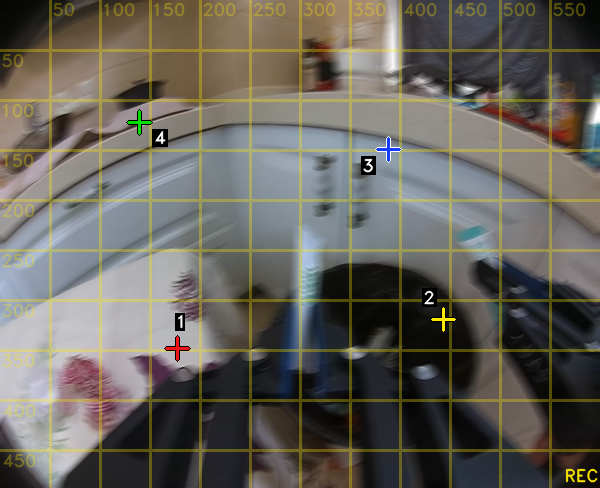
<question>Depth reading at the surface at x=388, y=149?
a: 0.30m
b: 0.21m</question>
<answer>a: 0.30m</answer>
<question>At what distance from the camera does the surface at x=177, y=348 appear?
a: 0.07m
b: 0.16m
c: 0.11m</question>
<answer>b: 0.16m</answer>
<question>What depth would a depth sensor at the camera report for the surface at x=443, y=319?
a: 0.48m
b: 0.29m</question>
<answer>b: 0.29m</answer>
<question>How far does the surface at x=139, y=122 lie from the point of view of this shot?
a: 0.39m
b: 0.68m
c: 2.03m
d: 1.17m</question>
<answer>a: 0.39m</answer>
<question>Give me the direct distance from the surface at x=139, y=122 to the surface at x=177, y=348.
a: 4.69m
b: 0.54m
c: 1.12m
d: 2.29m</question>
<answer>b: 0.54m</answer>
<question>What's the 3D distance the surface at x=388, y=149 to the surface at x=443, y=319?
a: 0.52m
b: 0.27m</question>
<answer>b: 0.27m</answer>
